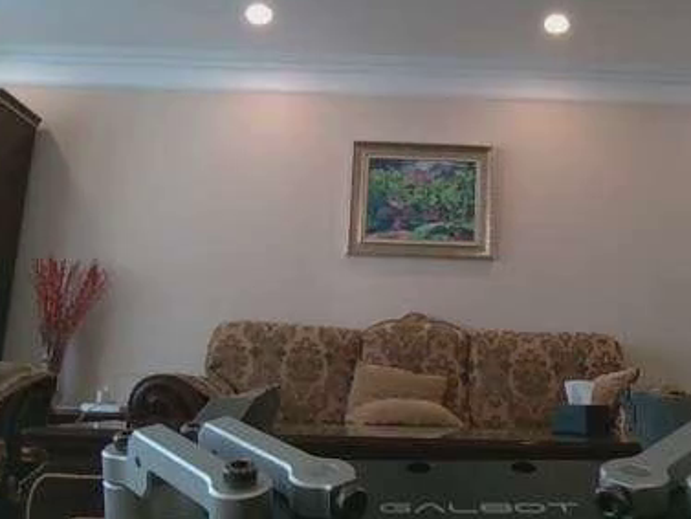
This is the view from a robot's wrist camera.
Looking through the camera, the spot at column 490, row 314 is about 3.84 m away.
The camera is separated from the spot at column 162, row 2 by 3.73 m.
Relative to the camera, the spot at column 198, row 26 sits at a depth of 3.97 m.
